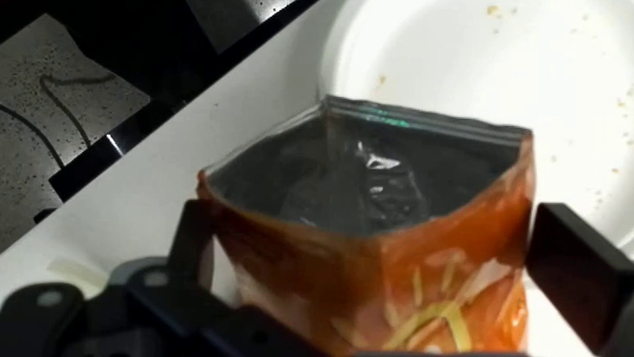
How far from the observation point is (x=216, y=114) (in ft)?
0.77

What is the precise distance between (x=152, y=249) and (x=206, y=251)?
0.10 meters

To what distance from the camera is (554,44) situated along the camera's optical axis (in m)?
0.24

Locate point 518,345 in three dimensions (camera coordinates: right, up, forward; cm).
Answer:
(5.8, -4.9, 18.1)

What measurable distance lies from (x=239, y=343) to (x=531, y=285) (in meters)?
0.18

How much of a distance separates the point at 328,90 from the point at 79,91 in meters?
0.98

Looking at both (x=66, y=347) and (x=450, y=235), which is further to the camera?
(x=450, y=235)

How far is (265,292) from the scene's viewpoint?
0.497 ft

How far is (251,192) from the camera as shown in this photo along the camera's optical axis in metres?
0.15

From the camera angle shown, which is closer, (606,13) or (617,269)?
(617,269)

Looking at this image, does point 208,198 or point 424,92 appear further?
point 424,92

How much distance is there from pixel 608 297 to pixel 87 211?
0.18 m

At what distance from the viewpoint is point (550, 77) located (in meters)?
0.24

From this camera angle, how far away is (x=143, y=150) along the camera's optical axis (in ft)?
0.76

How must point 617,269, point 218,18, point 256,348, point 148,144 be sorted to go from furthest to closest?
point 218,18, point 148,144, point 617,269, point 256,348

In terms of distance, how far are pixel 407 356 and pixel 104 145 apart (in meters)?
0.94

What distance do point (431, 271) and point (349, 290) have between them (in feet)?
0.07

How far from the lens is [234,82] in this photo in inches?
9.20

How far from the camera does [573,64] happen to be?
9.38 inches

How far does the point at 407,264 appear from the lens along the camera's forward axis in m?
0.14

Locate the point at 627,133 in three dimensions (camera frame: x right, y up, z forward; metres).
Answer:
(0.118, 0.017, 0.238)

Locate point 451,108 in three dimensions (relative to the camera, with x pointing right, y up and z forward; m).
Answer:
(0.052, 0.028, 0.237)

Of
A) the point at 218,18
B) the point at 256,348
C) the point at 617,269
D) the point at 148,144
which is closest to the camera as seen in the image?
the point at 256,348
